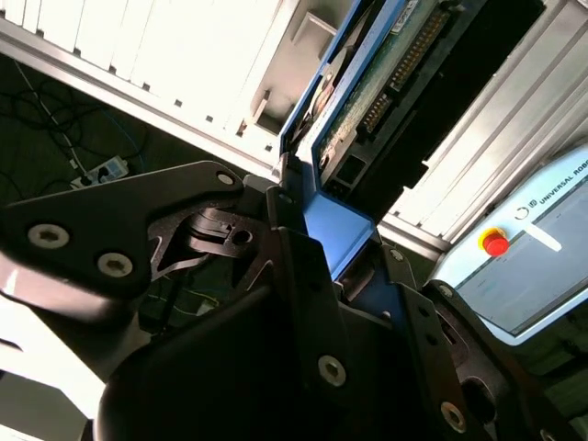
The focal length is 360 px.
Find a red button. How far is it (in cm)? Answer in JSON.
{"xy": [494, 243], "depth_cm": 46.8}
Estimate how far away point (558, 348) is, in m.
1.869
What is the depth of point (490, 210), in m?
0.490
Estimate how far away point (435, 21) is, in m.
0.107
